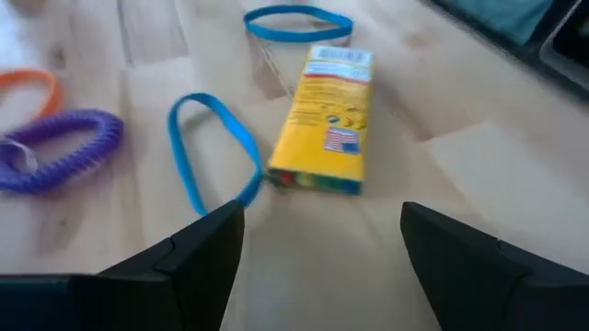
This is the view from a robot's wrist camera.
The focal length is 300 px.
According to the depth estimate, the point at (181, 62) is 185 mm from the camera.
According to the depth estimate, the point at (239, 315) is 94 mm from the camera.
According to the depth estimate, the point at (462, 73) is 174 mm from the camera.
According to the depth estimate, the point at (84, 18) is 226 mm from the camera.
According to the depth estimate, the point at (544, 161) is 131 mm from the camera.
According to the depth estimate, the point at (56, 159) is 136 mm from the camera.
